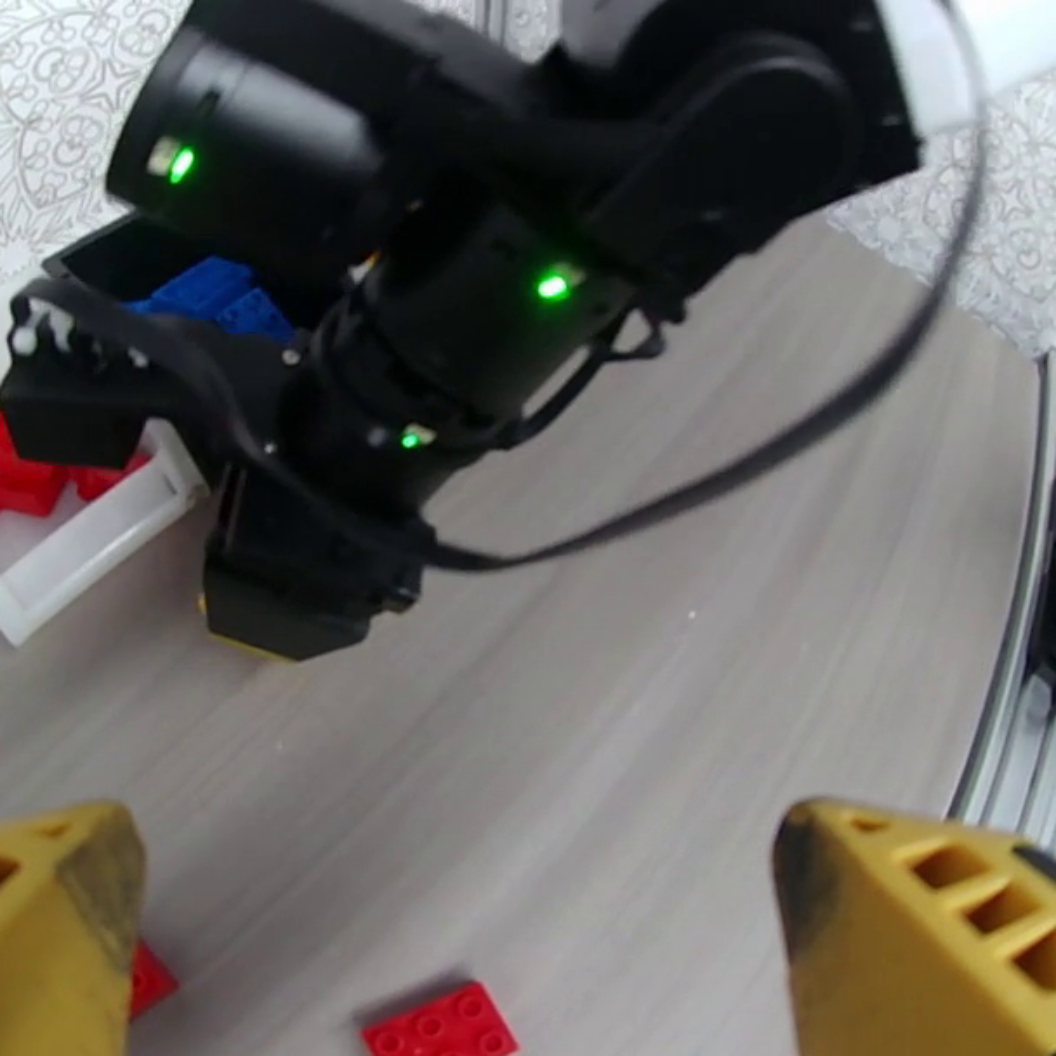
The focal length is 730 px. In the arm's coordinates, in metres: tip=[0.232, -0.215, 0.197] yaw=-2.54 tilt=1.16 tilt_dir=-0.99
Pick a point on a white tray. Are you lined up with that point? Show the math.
White tray: pixel (26, 567)
Where the gripper would land if it went straight down: (431, 946)
Offset right in the image ≈ -0.179 m
Offset up in the image ≈ 0.135 m
Image right, in the arm's axes = (cos(yaw), sin(yaw)) = (cos(-2.54), sin(-2.54)) = (-0.824, -0.566)
Image up, in the arm's axes = (-sin(yaw), cos(yaw)) = (0.566, -0.824)
Move = offset right × image right + offset up × image up = -0.179 × (-0.824, -0.566) + 0.135 × (0.566, -0.824) = (0.224, -0.010) m
Target = tip + move = (0.232, -0.215) + (0.224, -0.010) = (0.456, -0.225) m
Distance to move = √(0.224² + (-0.010)²) = 0.224 m
Lined up (within 0.02 m)? 0.224 ≥ 0.02, so no
